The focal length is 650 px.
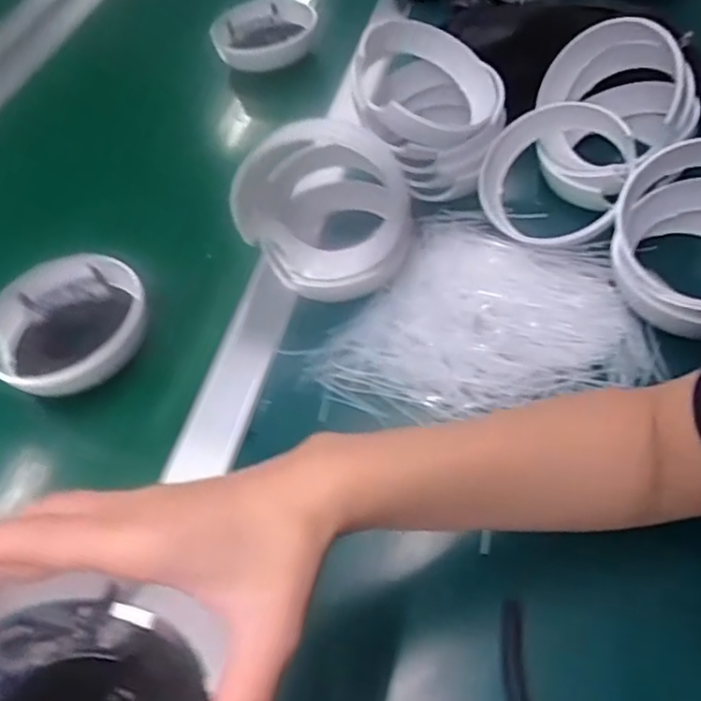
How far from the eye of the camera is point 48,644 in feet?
0.86

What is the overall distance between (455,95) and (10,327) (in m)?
0.42

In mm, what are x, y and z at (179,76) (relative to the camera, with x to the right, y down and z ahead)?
(-400, -642, 1473)

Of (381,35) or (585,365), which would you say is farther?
(381,35)

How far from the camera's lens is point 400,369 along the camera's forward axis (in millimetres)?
452

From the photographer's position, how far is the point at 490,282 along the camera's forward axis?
1.561 ft

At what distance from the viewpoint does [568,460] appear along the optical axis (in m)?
0.31

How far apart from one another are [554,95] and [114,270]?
1.302ft

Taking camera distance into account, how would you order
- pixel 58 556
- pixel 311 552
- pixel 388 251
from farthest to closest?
pixel 388 251 → pixel 311 552 → pixel 58 556

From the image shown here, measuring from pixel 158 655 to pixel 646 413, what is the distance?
25.4 centimetres

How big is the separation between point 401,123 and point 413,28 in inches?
4.14

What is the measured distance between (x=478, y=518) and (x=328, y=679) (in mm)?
183

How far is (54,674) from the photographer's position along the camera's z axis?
0.26m

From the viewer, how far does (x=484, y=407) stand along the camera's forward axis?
0.43 meters

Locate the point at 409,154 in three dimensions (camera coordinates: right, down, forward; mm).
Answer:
(48, -160, 516)

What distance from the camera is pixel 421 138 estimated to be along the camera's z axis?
48.8 centimetres

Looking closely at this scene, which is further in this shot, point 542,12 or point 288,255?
point 542,12

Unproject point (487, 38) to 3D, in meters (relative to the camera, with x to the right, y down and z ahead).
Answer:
(0.129, -0.293, 0.583)

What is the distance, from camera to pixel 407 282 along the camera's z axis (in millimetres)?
492

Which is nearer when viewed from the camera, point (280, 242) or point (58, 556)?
point (58, 556)

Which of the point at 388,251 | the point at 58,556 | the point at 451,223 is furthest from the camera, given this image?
the point at 451,223

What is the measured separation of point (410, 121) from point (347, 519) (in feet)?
1.07

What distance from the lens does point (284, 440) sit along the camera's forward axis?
444 mm
